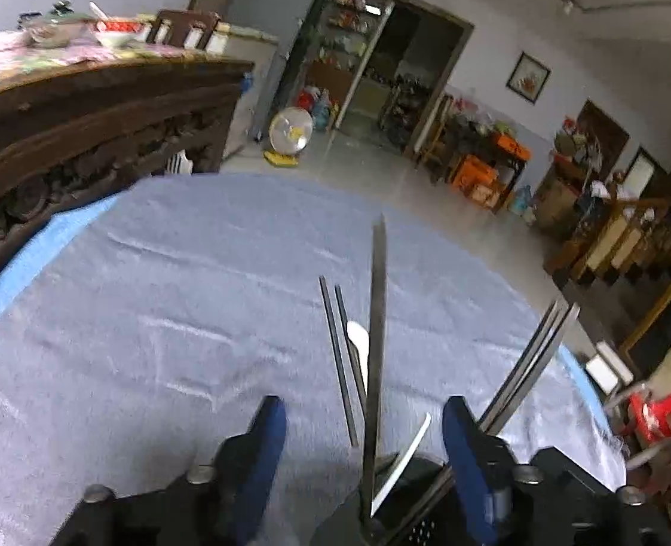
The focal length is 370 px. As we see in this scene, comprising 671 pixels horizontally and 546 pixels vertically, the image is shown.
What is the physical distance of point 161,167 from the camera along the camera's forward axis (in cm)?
71.2

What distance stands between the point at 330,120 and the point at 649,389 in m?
4.227

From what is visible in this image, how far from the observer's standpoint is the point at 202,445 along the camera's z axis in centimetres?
25.6

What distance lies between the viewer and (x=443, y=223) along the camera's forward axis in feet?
10.105

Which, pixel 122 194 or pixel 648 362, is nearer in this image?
pixel 122 194

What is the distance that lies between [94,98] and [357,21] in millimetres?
4575

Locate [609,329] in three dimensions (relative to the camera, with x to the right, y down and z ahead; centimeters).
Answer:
(217.0, 40.0, 230.4)

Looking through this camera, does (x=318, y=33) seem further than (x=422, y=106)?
No

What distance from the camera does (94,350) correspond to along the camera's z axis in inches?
11.12

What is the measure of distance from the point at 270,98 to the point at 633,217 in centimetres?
334.6

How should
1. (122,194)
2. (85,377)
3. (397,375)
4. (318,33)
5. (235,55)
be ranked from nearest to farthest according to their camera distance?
(85,377) < (397,375) < (122,194) < (235,55) < (318,33)

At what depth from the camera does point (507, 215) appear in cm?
443.0

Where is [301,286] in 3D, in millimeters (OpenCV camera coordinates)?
(-44, 17, 474)

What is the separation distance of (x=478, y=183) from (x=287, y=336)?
4.347 meters

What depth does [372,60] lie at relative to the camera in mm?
4525

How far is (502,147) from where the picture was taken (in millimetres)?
3822

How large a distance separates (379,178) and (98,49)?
3074 millimetres

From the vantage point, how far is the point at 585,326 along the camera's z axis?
8.149ft

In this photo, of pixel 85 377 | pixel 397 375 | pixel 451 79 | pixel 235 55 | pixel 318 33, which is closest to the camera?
pixel 85 377

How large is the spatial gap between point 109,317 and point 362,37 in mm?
4757

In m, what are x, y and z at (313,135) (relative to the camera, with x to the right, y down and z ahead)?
(-0.261, -1.537, 3.912)

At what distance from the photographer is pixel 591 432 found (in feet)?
1.386

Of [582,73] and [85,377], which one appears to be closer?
[85,377]
